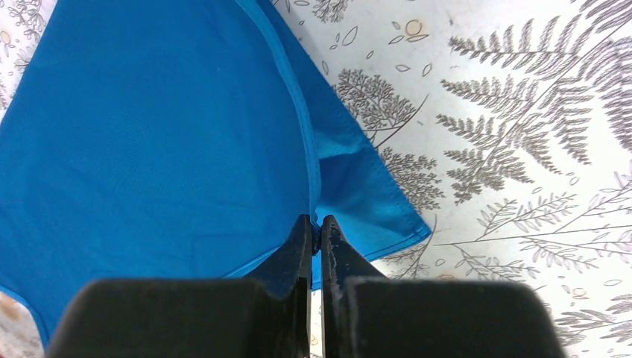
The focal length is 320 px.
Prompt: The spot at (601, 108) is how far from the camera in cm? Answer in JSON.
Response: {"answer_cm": 14.9}

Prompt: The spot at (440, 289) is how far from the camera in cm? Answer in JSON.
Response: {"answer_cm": 3.3}

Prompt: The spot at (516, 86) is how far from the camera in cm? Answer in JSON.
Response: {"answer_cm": 15.5}

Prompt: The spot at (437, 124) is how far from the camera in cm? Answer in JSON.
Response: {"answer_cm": 17.4}

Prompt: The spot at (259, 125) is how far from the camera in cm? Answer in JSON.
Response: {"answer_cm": 20.2}

